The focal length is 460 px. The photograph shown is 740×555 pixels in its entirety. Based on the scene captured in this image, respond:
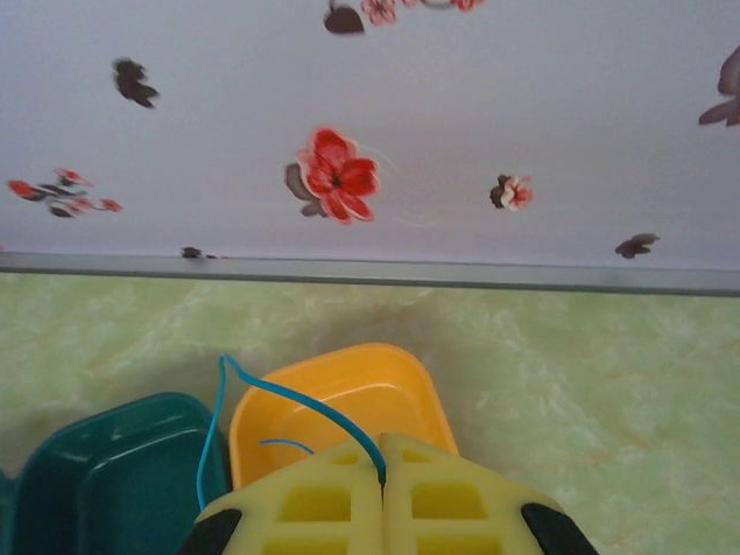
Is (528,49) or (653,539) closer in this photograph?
(528,49)

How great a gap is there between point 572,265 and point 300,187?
291mm

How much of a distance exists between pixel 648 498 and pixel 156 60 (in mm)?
497

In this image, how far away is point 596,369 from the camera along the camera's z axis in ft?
1.32

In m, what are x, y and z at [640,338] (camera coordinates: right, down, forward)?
(0.249, 0.056, 0.412)

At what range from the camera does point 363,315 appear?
464 mm

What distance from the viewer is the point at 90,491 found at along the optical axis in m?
0.40

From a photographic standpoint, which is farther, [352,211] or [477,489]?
[352,211]

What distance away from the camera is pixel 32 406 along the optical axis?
0.46 meters

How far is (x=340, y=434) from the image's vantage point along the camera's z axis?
400 millimetres

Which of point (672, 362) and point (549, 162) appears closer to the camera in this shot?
point (549, 162)

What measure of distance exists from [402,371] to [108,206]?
0.36m

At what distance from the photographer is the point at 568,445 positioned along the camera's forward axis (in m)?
0.38

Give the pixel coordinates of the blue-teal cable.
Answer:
[302, 401]

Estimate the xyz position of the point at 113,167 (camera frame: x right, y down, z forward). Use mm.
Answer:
(-245, -105, 432)

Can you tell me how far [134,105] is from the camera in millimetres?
365

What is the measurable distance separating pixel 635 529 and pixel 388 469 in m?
0.37

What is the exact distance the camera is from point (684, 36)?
268 millimetres
